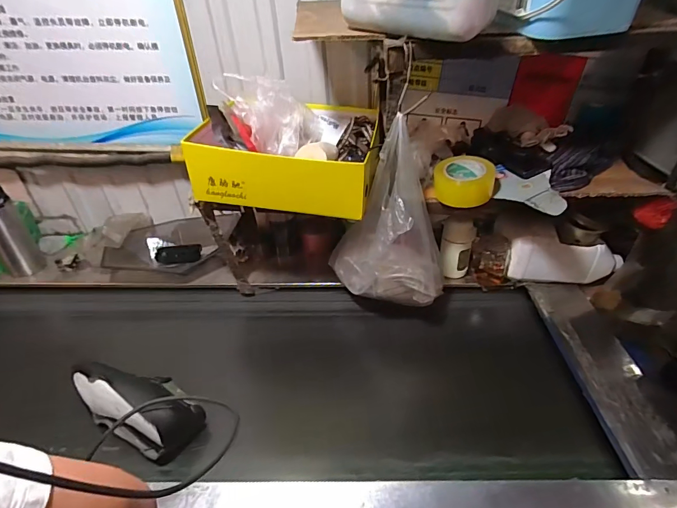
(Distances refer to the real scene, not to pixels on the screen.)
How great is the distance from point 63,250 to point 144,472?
0.76 meters

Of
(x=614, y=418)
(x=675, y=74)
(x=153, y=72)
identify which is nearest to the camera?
(x=614, y=418)

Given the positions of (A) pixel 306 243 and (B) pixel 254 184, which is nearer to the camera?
(B) pixel 254 184

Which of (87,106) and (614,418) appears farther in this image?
(87,106)

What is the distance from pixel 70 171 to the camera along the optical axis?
1101 millimetres

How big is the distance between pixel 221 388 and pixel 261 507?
0.32 meters

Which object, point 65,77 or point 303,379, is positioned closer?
point 303,379

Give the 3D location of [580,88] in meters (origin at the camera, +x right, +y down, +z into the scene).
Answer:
(0.572, -0.390, 0.884)

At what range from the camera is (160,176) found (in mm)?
1093

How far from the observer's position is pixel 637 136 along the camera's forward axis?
81.7cm

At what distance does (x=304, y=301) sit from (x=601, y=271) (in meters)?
0.74

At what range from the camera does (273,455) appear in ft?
2.59

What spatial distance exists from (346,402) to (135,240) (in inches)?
27.82

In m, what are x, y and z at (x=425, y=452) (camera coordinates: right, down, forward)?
(0.163, 0.369, 0.723)

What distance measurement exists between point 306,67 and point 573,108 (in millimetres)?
649

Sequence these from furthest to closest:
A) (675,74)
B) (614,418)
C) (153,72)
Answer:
(153,72)
(675,74)
(614,418)

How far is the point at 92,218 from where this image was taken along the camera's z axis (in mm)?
1183

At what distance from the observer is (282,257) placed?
1107 mm

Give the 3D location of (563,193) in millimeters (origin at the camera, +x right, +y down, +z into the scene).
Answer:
(453, -122, 756)

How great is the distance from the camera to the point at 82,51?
0.93m

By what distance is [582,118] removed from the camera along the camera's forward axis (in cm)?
89.9

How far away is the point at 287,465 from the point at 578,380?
586mm

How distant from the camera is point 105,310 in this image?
3.480ft
